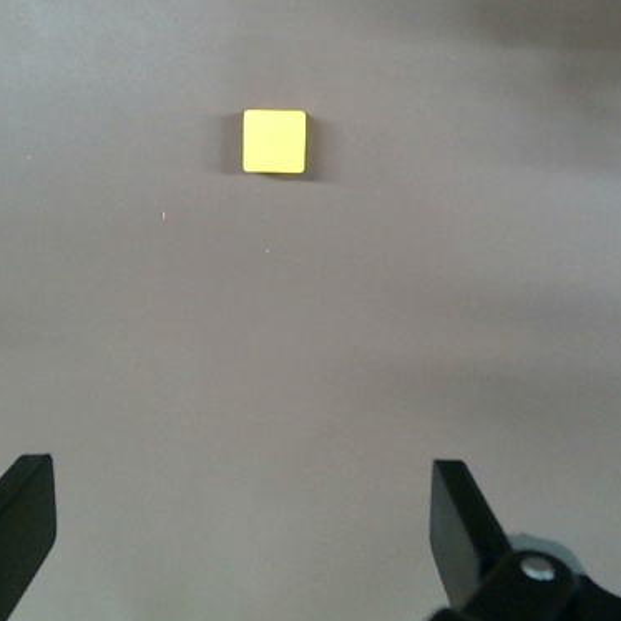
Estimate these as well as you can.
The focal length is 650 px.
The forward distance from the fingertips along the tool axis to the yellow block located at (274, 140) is 0.36 metres.
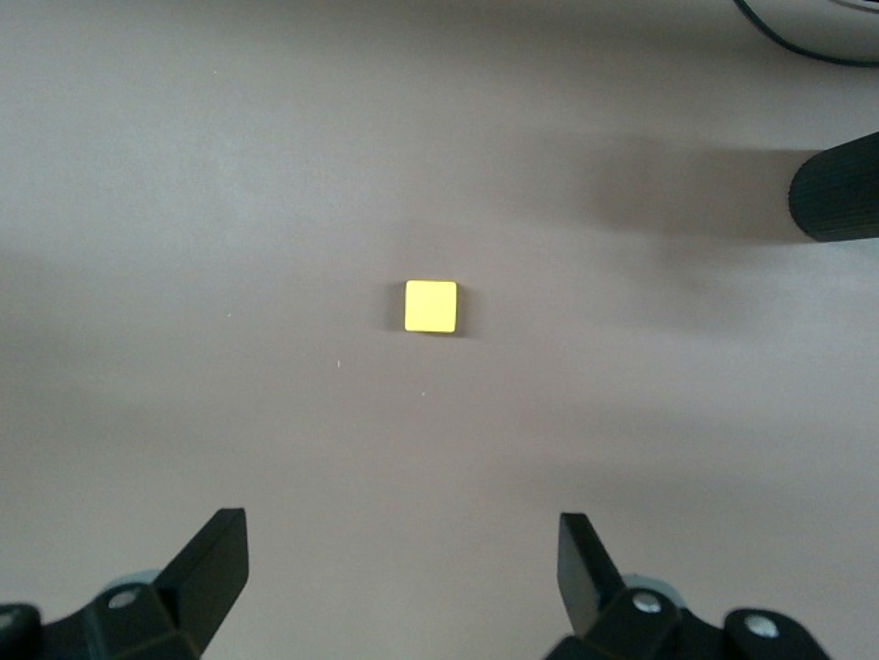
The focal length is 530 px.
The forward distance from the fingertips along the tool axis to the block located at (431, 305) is 0.37 metres.
